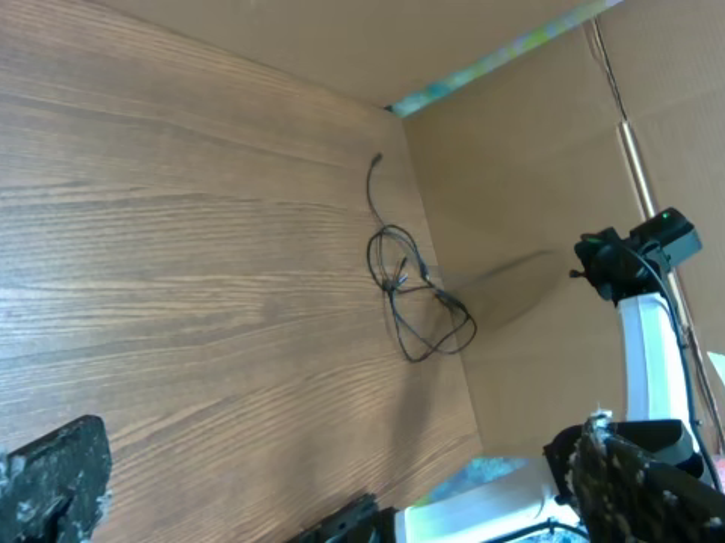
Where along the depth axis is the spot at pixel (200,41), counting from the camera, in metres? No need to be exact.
0.76 m

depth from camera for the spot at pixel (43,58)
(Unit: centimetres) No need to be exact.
56 cm

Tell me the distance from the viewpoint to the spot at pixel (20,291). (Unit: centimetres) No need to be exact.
48 cm

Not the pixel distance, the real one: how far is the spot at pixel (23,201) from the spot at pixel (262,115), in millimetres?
416 mm

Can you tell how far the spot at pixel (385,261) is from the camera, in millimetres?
993 mm

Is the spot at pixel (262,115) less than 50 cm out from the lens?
no

